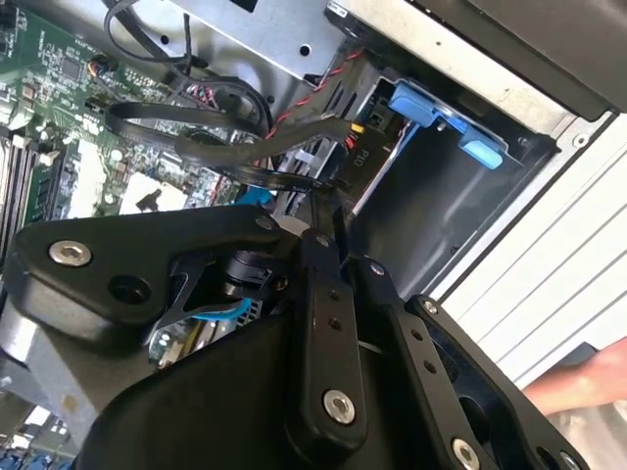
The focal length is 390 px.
What is the true 3D distance from point (494, 150) to point (517, 24)? Answer in cm.
Answer:
4.3 centimetres.
Let me know the depth of point (517, 24). Answer in cm.
Answer:
11.6 centimetres.
Which sits in front relative to the camera, point (514, 283) or point (494, 150)?
Answer:
Point (494, 150).
Which is more close to camera, point (439, 91) or point (104, 106)?
Answer:
Point (439, 91).
How far away does point (524, 117) sit from the point where this was shot? Answer in cm.
Answer:
13.1 centimetres.
Find the depth of point (261, 69). Answer in cm.
Answer:
27.6 centimetres.
Point (514, 283) is how far from point (104, 106)? Answer in cm.
Answer:
38.0 centimetres.
